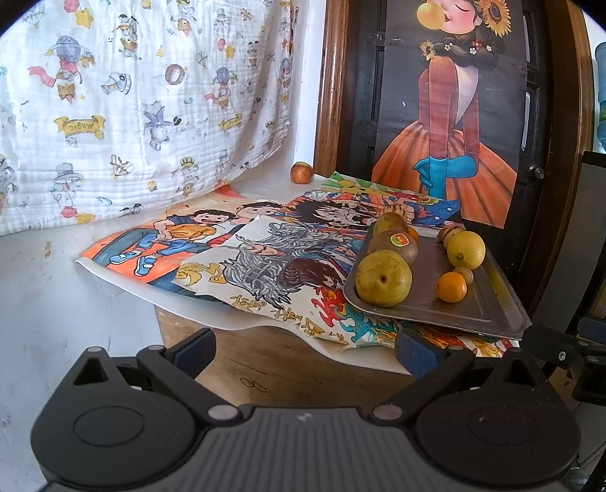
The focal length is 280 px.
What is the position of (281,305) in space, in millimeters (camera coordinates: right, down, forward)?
(-19, 34, 222)

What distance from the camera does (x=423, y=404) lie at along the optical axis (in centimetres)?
6.0

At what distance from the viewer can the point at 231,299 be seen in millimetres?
219

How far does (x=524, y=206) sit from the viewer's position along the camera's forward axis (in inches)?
33.76

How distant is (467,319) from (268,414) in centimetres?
24.8

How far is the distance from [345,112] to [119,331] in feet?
3.100

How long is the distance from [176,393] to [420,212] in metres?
0.582

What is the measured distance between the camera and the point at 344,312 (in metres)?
0.243

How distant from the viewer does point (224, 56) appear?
1.260 feet

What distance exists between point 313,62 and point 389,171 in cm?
49.4

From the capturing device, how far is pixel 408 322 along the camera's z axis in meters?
0.229

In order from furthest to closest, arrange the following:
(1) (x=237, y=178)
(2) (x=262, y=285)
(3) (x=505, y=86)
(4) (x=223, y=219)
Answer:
(3) (x=505, y=86), (1) (x=237, y=178), (4) (x=223, y=219), (2) (x=262, y=285)

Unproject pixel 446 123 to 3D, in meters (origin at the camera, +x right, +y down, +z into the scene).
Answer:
(0.521, -0.514, 0.848)

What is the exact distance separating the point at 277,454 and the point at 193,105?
0.462 metres

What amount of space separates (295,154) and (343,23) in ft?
1.595

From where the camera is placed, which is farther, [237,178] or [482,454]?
[237,178]

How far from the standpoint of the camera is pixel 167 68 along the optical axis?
0.958 feet

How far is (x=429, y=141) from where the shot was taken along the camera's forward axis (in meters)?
0.900

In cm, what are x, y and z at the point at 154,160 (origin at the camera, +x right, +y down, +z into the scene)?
(-21.0, -14.2, 33.2)

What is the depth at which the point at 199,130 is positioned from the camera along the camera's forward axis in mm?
398

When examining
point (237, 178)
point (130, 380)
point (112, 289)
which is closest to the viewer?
point (130, 380)

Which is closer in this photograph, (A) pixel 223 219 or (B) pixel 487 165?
(A) pixel 223 219

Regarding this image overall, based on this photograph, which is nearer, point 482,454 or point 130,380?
point 482,454
